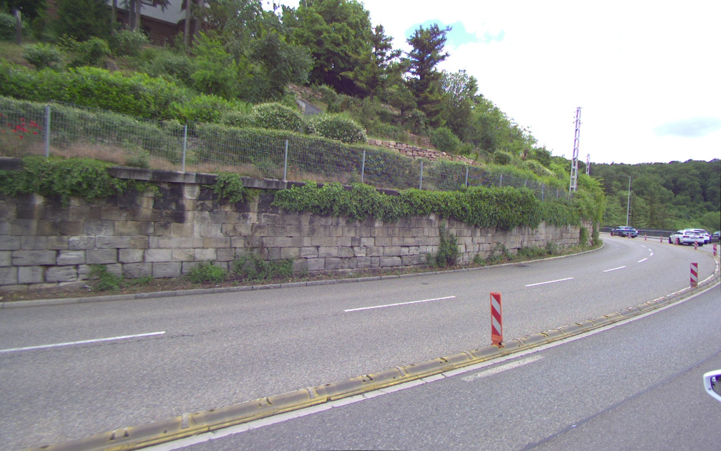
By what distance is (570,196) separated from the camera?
23539mm

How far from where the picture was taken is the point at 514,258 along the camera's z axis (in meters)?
16.4

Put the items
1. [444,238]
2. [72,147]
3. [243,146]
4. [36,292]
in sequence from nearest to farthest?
[36,292]
[72,147]
[243,146]
[444,238]

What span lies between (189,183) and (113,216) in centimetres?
171

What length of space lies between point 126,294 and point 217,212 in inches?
102

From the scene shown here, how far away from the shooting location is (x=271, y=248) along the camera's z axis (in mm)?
9978

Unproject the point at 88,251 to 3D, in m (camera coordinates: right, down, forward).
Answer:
(-5.93, 0.48, 7.96)

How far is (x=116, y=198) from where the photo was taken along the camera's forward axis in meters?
8.12

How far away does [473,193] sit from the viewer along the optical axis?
1423 centimetres

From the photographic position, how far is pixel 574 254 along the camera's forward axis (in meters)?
19.9

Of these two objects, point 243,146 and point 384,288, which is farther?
point 243,146

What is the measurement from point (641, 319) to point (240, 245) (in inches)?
341

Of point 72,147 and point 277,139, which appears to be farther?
point 277,139

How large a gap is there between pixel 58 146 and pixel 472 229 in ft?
42.9

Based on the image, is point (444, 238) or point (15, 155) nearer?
point (15, 155)

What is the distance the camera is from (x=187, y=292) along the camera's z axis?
840 centimetres

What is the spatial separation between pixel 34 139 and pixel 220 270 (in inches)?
182

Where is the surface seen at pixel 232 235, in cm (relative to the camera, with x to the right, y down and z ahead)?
(-332, 17, 937)

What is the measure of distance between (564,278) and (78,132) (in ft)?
44.4

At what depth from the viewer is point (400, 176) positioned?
13.0m

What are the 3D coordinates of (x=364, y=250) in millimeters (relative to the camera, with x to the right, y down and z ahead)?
(27, 689, 11681)

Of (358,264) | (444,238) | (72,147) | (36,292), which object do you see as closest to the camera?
(36,292)

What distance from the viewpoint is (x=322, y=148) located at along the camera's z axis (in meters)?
11.2
